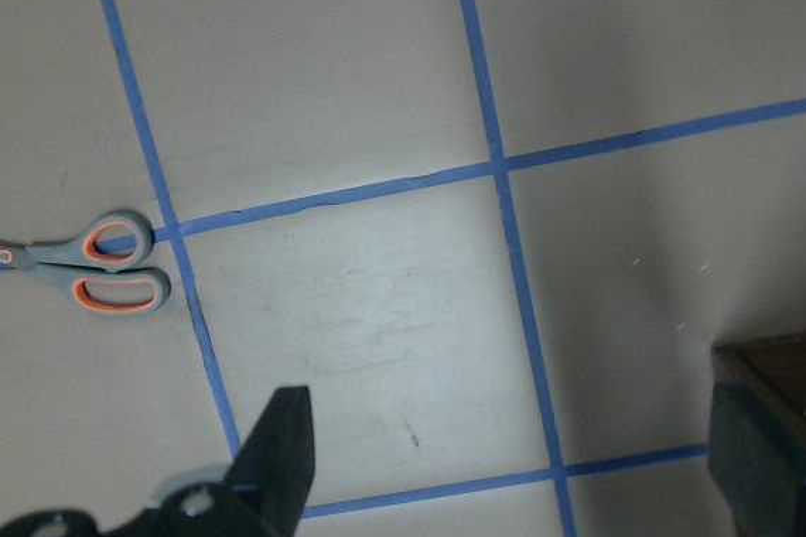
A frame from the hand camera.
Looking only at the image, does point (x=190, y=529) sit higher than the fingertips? No.
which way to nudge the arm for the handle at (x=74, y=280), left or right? Left.
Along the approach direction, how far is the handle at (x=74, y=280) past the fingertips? 301 millimeters.
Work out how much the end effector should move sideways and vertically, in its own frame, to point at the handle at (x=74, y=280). 298 millimeters left, 62 millimeters down.
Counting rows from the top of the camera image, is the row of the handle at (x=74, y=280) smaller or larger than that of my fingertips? Smaller.
